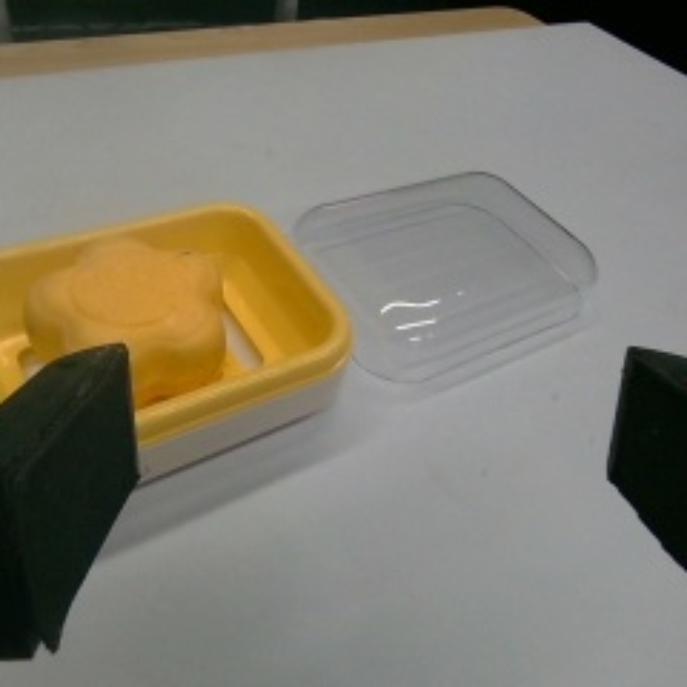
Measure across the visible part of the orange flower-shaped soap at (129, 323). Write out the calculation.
Real size ≈ 6.5 cm
Edges: (32, 356), (225, 292)
Apparent size = √((225 − 32)² + (356 − 292)²) = 203 px
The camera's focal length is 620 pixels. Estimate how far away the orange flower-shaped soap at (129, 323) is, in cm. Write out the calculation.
Distance from the camera = focal length × real size ÷ apparent size = 620 × 6.5 ÷ 203 = 19.9 cm
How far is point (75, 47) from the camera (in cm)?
44.5
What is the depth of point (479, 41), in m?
0.520
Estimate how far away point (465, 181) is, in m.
0.360
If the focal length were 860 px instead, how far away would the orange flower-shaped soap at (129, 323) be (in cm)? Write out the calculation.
Distance from the camera = focal length × real size ÷ apparent size = 860 × 6.5 ÷ 203 = 27.5 cm
